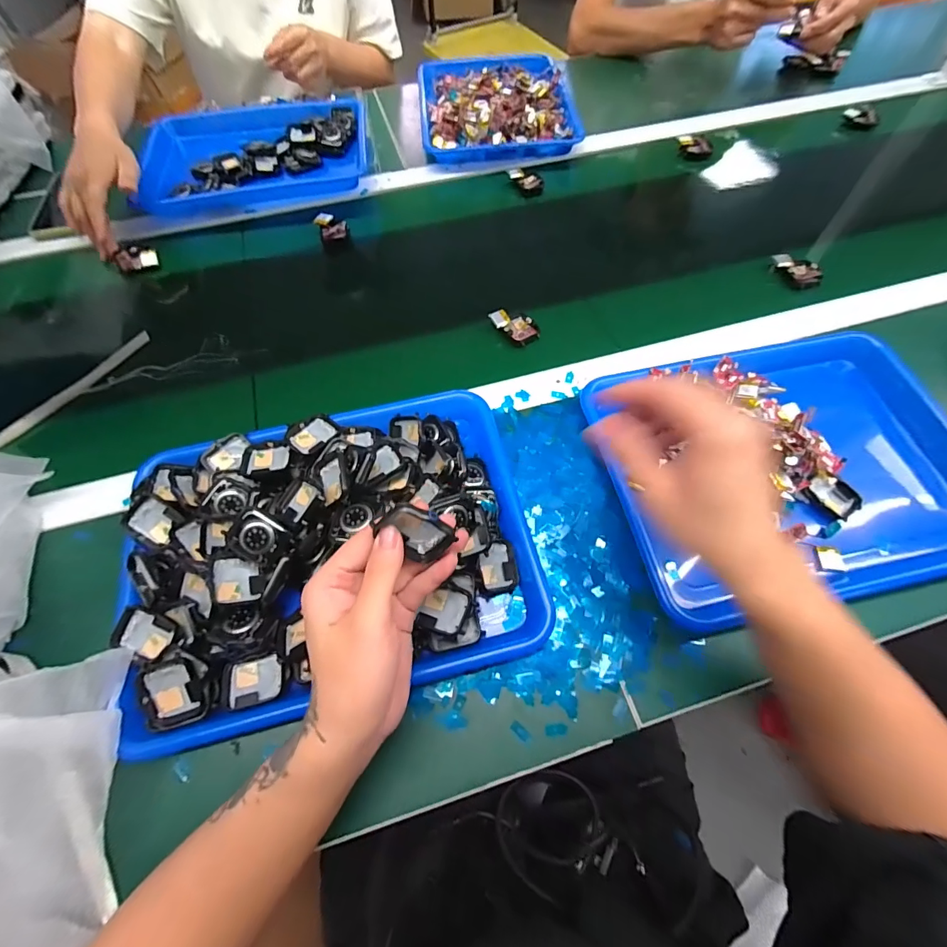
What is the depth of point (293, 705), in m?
0.33
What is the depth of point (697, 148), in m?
0.67
